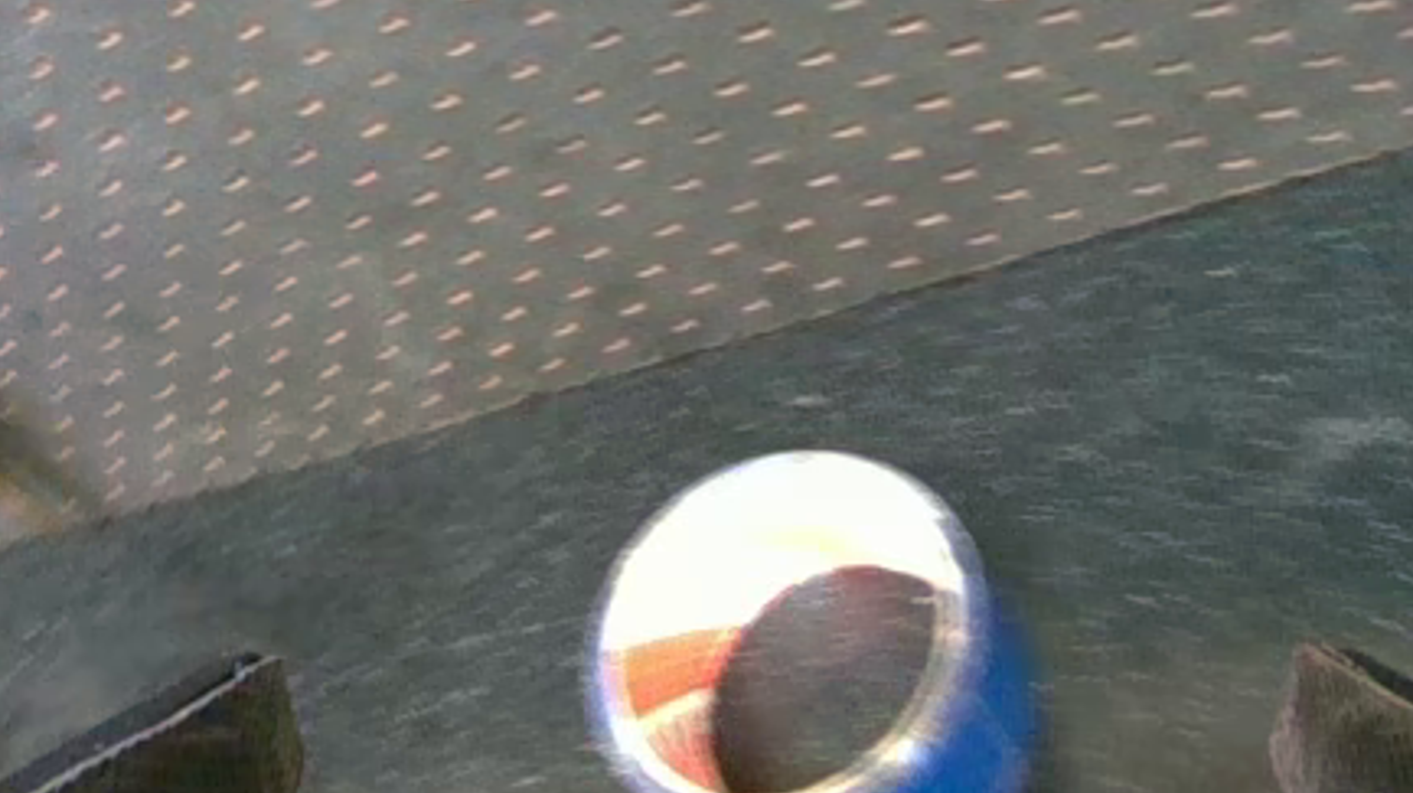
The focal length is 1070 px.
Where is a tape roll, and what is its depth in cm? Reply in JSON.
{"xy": [797, 523], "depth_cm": 27.5}
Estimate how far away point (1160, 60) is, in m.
0.295
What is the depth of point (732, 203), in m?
0.332
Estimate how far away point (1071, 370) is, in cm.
30.8
